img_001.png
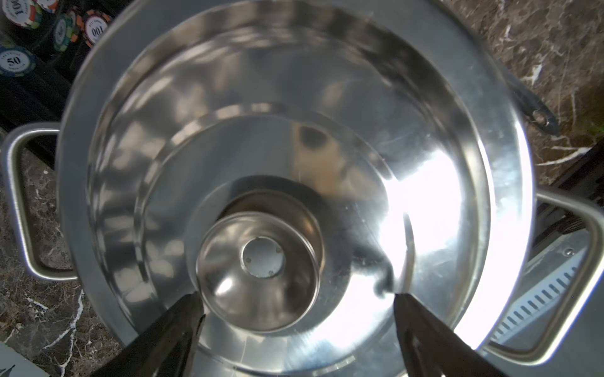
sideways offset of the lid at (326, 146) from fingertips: right 1.5 centimetres
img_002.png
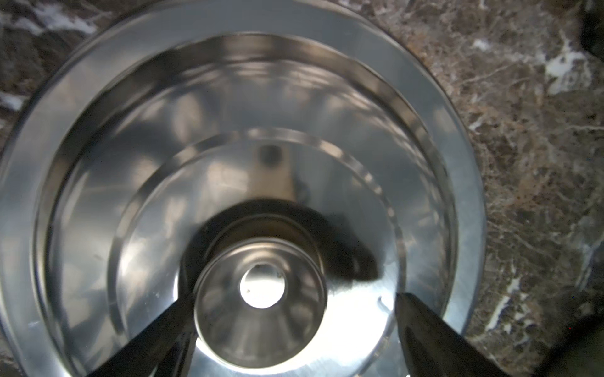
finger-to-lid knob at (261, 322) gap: 1.9 centimetres
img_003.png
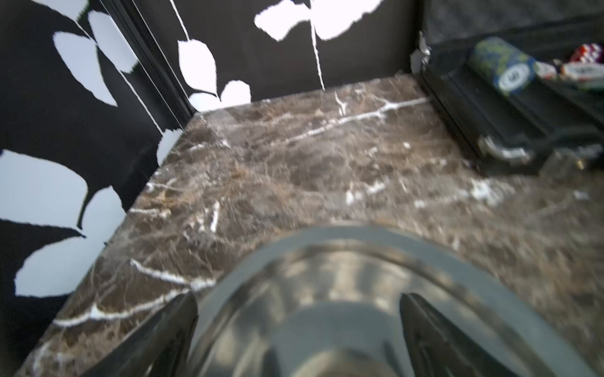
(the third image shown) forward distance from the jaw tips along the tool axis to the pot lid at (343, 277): 5.3 centimetres
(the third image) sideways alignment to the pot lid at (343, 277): right 3.6 centimetres
